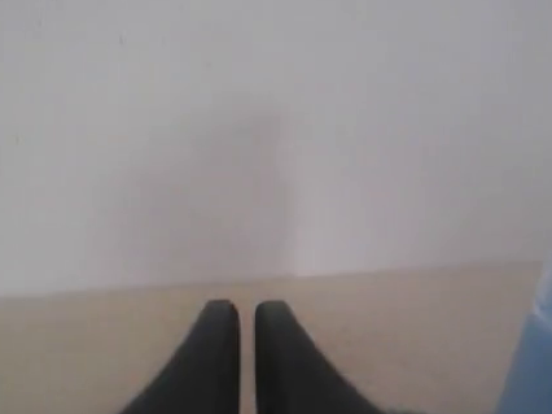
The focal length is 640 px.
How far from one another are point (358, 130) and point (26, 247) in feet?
1.223

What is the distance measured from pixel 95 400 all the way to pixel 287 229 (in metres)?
0.293

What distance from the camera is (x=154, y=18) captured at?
587mm

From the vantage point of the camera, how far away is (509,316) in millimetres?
804

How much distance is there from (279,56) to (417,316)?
35.0 cm

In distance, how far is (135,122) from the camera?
617mm

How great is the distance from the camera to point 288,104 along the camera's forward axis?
66.7 cm

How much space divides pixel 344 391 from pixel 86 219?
0.595 metres

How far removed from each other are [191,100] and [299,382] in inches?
22.26

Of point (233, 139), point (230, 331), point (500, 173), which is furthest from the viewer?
point (500, 173)

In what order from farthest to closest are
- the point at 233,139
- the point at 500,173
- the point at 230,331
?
the point at 500,173 > the point at 233,139 > the point at 230,331

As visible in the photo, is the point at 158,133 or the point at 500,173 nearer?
the point at 158,133

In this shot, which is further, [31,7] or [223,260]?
[223,260]

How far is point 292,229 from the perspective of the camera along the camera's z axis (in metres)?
0.742

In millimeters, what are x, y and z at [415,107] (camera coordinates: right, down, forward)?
(157, -113, 729)

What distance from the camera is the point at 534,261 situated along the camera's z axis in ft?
2.997

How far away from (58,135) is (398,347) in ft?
1.361

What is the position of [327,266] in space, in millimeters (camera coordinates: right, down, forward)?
(63, 73, 787)

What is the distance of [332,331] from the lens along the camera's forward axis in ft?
2.330

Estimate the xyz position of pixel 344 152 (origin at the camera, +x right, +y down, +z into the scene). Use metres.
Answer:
(0.076, -0.061, 0.720)

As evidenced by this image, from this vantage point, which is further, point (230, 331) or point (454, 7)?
point (454, 7)

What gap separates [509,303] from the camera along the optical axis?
2.749 feet

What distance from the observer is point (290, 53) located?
644 mm
